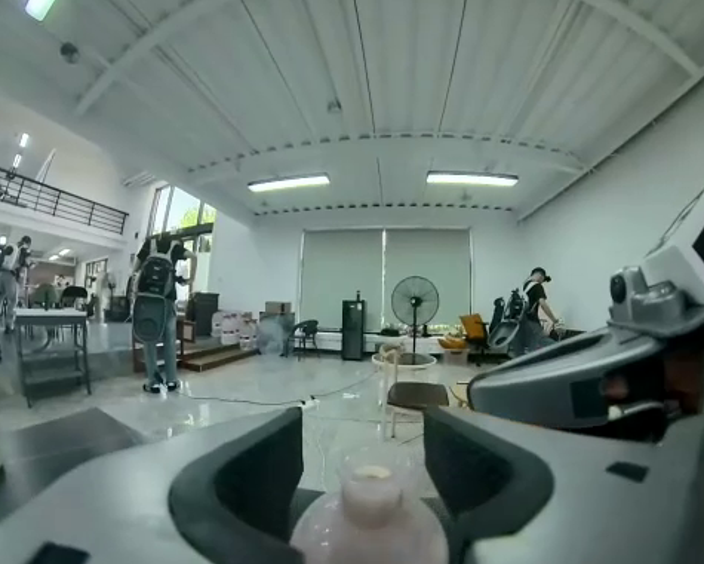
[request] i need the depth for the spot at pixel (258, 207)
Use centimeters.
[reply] 462.7 centimeters
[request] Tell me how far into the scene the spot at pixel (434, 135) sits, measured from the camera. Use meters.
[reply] 2.350 meters
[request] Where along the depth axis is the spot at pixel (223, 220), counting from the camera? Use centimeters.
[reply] 520.7 centimeters
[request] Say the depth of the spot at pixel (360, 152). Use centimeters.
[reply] 261.7 centimeters
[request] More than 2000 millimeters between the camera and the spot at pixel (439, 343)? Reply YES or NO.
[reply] YES
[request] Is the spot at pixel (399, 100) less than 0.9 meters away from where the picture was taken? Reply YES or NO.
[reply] NO
